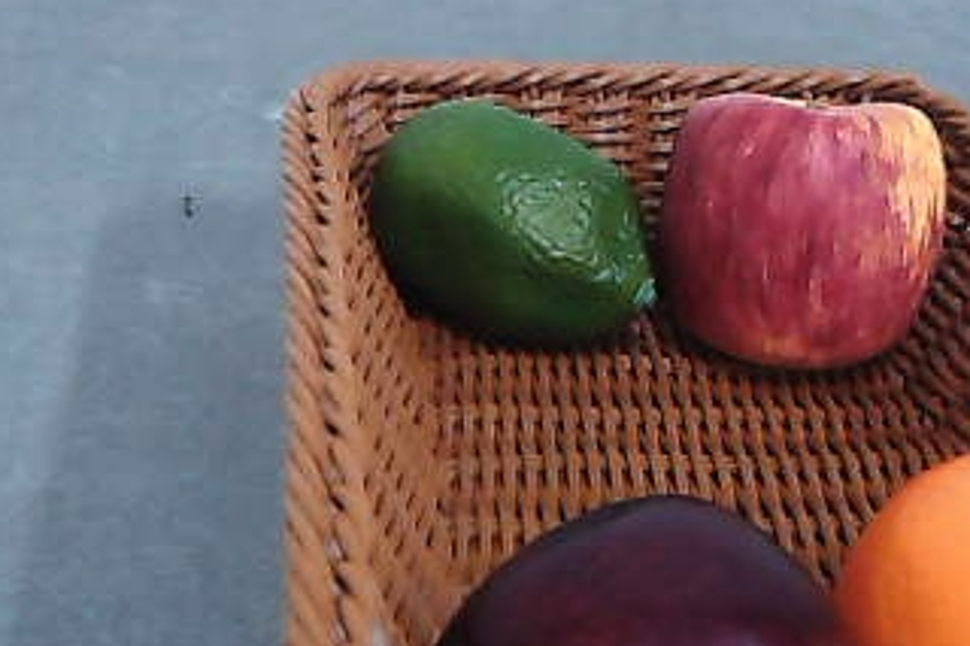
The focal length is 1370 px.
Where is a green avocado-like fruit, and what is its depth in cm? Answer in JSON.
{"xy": [504, 222], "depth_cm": 34.9}
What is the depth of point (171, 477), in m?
0.341
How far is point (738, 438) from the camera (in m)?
0.346
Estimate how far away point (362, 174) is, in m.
0.384
